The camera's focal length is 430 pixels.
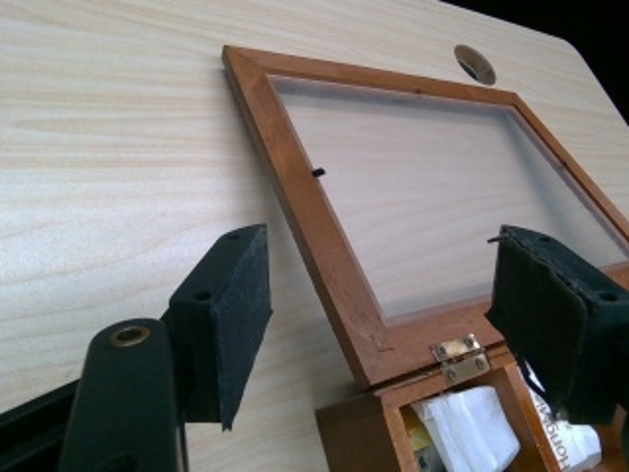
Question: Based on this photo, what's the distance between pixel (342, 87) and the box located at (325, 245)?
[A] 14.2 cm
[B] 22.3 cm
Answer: A

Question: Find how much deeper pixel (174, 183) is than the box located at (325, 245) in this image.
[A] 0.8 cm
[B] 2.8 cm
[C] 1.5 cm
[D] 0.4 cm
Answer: B

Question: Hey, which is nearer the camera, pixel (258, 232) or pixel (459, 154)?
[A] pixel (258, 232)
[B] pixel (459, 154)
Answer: A

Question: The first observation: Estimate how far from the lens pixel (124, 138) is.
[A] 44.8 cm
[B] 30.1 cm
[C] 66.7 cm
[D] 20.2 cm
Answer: D

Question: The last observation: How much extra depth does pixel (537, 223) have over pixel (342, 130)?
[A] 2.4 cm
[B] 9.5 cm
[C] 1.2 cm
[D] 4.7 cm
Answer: D

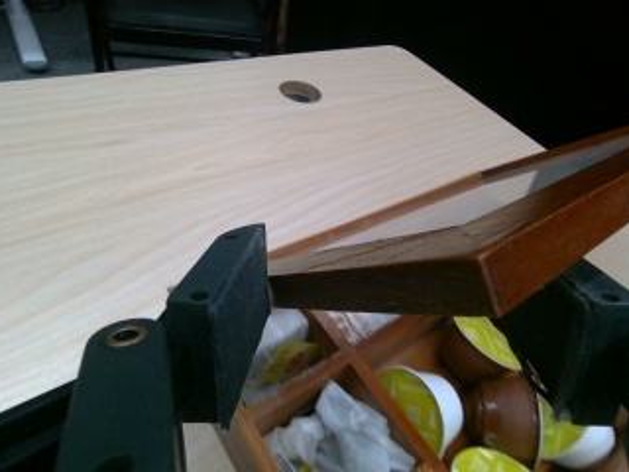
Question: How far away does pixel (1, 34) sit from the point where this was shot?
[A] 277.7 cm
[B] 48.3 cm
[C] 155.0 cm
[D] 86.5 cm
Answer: C

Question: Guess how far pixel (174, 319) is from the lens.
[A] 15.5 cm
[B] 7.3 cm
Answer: B

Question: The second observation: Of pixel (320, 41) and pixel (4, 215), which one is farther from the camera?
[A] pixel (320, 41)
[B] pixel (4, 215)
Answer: A

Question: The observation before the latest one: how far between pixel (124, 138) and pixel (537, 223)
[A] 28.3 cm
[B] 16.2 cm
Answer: A

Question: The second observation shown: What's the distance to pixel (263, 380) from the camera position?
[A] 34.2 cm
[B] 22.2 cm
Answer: B

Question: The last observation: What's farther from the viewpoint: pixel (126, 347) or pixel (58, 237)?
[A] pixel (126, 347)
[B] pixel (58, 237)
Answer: B

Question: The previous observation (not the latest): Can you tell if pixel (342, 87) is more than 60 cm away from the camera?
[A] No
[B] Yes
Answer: A

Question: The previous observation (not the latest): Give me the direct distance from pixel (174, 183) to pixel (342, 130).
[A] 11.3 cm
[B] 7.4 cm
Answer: A

